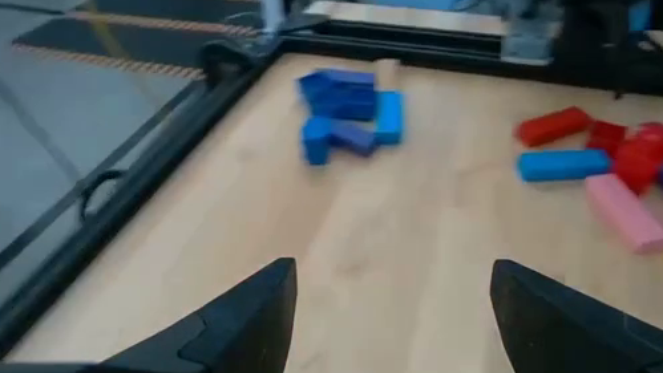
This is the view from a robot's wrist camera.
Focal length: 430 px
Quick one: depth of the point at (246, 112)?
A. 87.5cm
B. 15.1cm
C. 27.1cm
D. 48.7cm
D. 48.7cm
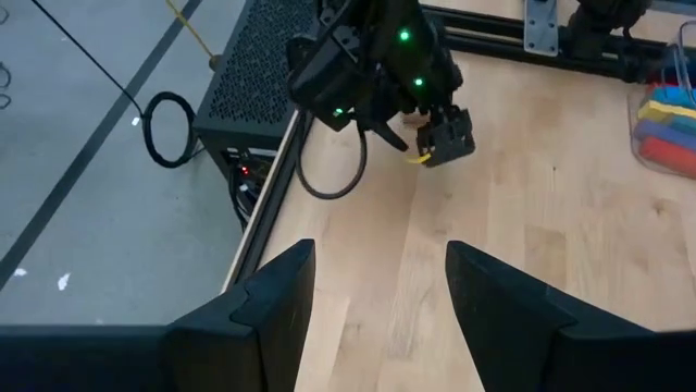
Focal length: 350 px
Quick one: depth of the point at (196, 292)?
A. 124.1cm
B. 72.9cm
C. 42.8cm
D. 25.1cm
A. 124.1cm
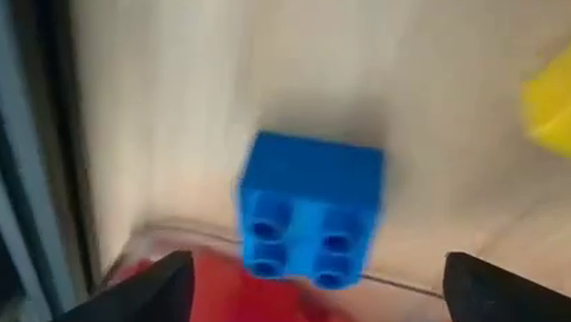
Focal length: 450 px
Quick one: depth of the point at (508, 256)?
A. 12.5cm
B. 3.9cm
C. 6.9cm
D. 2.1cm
A. 12.5cm
